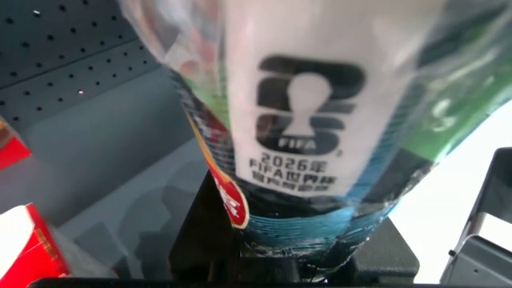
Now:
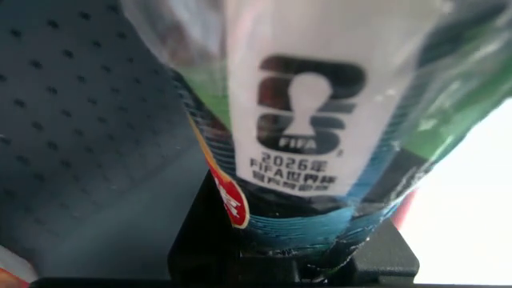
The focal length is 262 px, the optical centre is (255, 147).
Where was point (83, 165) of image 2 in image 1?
[67, 45]
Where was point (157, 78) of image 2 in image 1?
out of view
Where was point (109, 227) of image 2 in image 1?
[90, 112]
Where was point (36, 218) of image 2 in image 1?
[23, 86]
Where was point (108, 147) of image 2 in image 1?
[91, 34]
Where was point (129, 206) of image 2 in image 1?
[110, 98]
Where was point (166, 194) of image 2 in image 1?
[146, 93]
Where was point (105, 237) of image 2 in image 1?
[86, 118]
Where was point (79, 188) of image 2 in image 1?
[64, 68]
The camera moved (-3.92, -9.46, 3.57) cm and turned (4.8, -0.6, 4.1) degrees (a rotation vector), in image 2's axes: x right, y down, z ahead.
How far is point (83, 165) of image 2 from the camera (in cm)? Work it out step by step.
Match in image 1: (67, 45)
Lens distortion: small
Without the rotation = (67, 45) rotated by (-4.8, 0.6, -4.1) degrees = (70, 83)
Disparity in y = 83 − 165 = -82 px
Pixels from centre = 83 − 147 = -64 px
Depth = (focal length × move down − pixels from centre × move ahead) ÷ disparity = (262 × (-9.46) − (-64) × 3.57) ÷ (-82) = (-2478.52 − (-228.48)) ÷ (-82) = -2250.04 ÷ (-82) = 27.4 cm
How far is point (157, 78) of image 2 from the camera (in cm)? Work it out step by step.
Match in image 1: out of view, so can't triangulate
Estimated depth ≈ 29.7 cm
